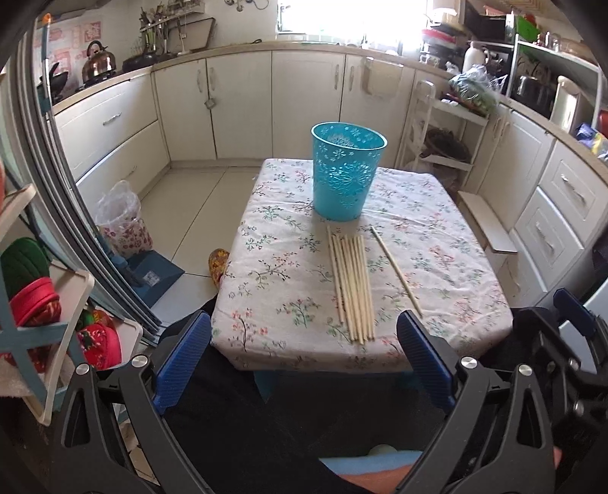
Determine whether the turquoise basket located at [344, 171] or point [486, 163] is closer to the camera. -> The turquoise basket located at [344, 171], it seems.
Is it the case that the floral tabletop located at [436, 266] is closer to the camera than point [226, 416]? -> No.
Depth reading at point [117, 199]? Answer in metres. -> Its depth is about 0.717 metres.
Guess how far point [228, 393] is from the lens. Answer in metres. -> The camera is 0.239 metres from point [228, 393].
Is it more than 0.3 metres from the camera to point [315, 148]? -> Yes.
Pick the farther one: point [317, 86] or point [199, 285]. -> My answer is point [317, 86].
